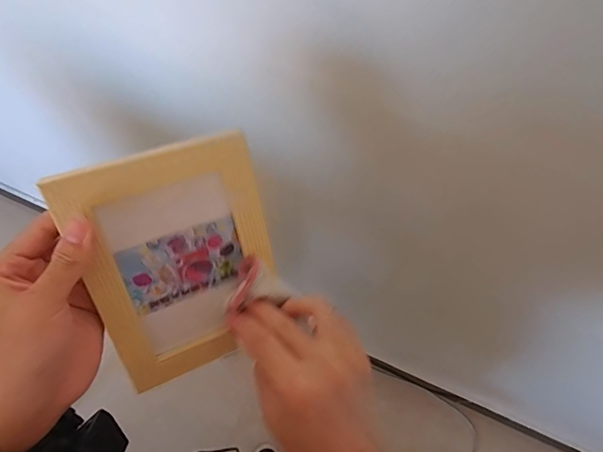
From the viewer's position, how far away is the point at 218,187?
263 millimetres

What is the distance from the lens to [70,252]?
220 mm

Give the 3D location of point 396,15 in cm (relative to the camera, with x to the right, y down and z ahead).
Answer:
(17.6, -39.2, 74.4)

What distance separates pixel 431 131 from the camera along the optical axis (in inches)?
28.70

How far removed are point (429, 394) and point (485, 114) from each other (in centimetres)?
103.4

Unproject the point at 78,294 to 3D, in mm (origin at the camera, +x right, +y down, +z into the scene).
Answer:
(-140, 43, 251)

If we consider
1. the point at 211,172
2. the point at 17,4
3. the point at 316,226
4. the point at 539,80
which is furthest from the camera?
the point at 17,4

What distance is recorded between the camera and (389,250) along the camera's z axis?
75.8 cm

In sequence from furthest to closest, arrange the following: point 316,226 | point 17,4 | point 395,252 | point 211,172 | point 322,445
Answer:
point 17,4
point 316,226
point 395,252
point 211,172
point 322,445

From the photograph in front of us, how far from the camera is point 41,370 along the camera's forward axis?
0.21 meters

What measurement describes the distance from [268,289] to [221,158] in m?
0.09

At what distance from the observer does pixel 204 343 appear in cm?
29.2

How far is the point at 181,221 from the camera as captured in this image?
26.1 cm

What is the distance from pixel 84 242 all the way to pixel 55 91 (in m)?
1.59

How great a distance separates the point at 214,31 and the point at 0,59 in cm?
74.6

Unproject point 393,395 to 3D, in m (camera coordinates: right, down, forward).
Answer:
(0.314, 0.581, 1.371)

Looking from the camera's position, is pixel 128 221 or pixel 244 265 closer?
pixel 128 221

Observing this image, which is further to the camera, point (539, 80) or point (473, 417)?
point (473, 417)

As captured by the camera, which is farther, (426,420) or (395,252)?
(426,420)

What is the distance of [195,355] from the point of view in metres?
0.29

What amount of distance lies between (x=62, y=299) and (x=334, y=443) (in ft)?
0.56

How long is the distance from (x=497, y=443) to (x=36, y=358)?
1.35 meters

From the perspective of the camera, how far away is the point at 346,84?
2.941 feet
